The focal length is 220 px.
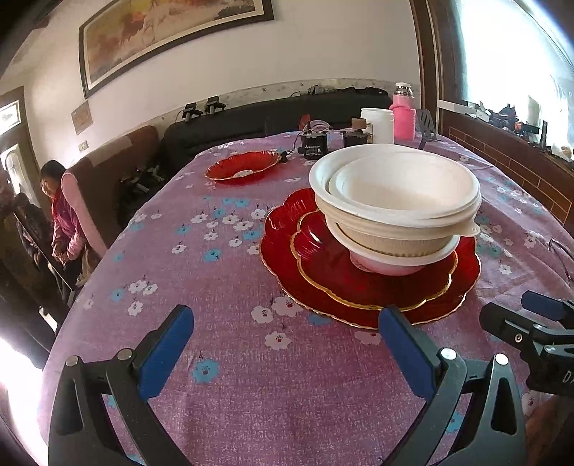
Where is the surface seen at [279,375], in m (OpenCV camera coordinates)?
(-0.005, 0.097, 0.139)

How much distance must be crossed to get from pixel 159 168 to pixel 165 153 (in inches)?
5.22

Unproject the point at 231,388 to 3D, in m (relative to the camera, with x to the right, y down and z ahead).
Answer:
(-0.040, 0.108, 0.133)

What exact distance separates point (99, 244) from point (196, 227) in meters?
1.235

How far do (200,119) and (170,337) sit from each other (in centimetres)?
172.6

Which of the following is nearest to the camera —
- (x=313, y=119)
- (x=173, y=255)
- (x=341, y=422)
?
(x=341, y=422)

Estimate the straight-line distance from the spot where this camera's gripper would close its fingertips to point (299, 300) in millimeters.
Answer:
11

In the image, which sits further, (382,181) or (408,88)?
(408,88)

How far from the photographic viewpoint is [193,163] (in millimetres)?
576

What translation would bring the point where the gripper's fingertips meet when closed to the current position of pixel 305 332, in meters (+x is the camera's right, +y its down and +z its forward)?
(0.016, 0.038, 0.035)

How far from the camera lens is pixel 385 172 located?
0.205 metres

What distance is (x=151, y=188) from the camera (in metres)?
1.198

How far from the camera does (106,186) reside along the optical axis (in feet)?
3.169

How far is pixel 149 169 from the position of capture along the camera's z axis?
4.081 ft

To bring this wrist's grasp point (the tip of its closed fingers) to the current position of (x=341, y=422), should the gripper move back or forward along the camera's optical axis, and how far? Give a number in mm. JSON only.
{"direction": "back", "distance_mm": 26}

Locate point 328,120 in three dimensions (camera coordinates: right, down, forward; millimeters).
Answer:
(288, -843, 1349)

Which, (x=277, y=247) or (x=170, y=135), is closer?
(x=277, y=247)

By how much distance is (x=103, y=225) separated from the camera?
3.233 ft

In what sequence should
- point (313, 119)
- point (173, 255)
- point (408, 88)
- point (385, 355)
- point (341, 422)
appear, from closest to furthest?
point (341, 422) → point (385, 355) → point (173, 255) → point (408, 88) → point (313, 119)

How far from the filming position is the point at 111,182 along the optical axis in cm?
100.6

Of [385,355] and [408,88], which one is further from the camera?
[408,88]

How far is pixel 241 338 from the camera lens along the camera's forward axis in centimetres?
16.7

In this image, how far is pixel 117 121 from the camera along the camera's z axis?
4.552ft

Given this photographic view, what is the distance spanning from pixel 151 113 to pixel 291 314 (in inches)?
81.82

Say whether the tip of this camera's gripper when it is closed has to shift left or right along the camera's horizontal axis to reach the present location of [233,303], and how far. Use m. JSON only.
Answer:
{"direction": "left", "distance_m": 0.049}

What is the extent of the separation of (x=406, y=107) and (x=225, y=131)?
125.5 centimetres

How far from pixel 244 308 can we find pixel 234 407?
91 mm
